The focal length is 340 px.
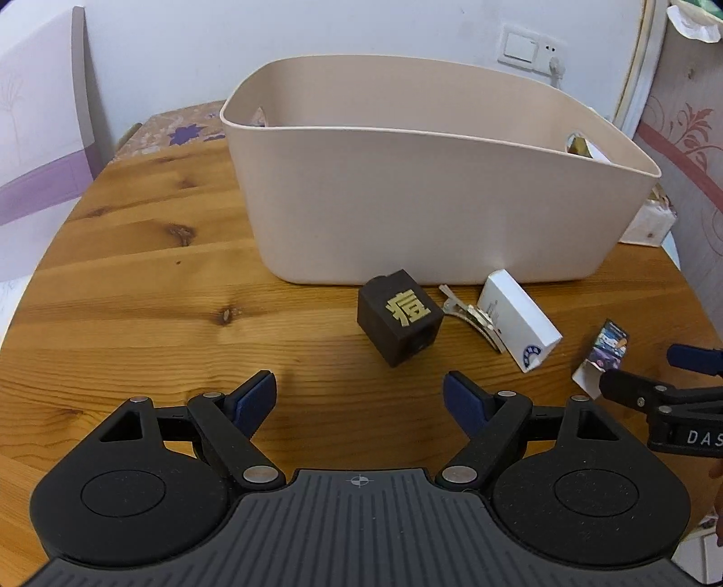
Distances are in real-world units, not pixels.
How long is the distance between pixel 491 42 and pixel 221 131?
518 millimetres

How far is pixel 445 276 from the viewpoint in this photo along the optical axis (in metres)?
0.210

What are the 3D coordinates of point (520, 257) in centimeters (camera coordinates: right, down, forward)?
(10.2, -2.5, 19.7)

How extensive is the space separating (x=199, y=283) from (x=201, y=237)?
5.3 centimetres

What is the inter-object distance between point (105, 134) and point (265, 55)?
1.201 ft

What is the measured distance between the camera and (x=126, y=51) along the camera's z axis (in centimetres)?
37.1

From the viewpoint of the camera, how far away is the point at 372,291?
0.188m

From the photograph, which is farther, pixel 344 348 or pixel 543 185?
pixel 344 348

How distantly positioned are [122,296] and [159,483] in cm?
22.2

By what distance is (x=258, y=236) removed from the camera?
195mm

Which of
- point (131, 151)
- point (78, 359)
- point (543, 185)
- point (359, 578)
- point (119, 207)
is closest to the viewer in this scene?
point (359, 578)

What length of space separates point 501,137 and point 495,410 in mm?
322

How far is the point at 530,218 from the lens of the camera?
0.168m

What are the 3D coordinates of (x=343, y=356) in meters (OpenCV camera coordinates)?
(-0.010, 0.036, 0.194)

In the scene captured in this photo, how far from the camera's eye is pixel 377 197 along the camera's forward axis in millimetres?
157

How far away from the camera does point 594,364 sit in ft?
0.549

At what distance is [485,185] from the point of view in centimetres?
14.9

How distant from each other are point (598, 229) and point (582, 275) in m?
0.056

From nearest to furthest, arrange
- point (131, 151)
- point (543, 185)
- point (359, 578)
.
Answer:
point (359, 578) < point (543, 185) < point (131, 151)

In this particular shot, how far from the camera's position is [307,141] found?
0.429 ft

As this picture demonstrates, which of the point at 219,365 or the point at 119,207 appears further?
the point at 119,207

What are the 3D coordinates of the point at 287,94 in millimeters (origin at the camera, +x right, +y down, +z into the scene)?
(-67, -186, 266)

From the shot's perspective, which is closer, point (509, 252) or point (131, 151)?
point (509, 252)
